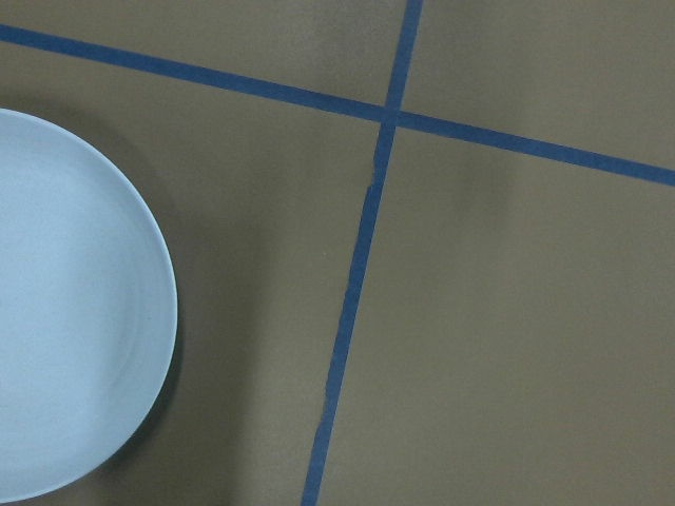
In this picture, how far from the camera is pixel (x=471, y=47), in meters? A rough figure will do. 0.31 m.
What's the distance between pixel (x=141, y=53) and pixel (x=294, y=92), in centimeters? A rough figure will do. 10 cm.
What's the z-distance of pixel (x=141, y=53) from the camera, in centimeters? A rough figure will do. 30 cm.
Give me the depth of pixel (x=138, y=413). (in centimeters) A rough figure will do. 29 cm.
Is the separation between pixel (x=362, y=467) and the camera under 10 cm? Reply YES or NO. NO.
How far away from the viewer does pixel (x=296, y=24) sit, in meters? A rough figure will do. 0.30 m.
